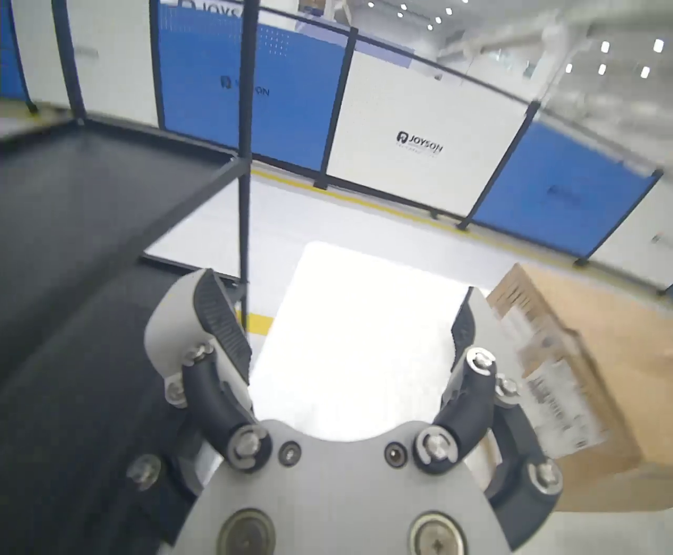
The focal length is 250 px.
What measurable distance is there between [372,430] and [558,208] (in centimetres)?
297.0

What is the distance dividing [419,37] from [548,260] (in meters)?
2.461

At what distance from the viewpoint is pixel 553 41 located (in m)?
1.767

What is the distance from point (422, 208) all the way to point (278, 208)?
4.616 ft

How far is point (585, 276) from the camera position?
8.178 ft

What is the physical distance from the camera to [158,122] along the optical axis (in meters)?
2.052

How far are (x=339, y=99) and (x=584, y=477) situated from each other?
2.400 metres

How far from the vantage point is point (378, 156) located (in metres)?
2.204

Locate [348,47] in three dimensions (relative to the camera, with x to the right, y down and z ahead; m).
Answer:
(0.029, -1.676, 1.752)

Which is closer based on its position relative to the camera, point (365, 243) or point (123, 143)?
point (123, 143)

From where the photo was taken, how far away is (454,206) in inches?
95.05

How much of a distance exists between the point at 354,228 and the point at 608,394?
6.084 ft

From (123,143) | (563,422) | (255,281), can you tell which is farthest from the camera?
(255,281)

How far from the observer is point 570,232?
7.996 feet

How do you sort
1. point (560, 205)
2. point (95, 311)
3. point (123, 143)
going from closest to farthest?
point (123, 143)
point (95, 311)
point (560, 205)

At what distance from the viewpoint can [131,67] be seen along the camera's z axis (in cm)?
180.0

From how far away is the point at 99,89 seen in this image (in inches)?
74.89

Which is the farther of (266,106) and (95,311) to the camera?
(266,106)

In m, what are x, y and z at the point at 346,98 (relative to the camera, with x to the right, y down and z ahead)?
(0.018, -1.427, 1.960)

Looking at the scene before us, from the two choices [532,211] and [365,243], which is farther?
[532,211]

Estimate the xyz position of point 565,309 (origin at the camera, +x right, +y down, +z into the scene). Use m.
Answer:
(0.256, 0.038, 0.279)

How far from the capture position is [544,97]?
196.9 centimetres

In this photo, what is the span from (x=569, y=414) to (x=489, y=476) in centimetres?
12.5
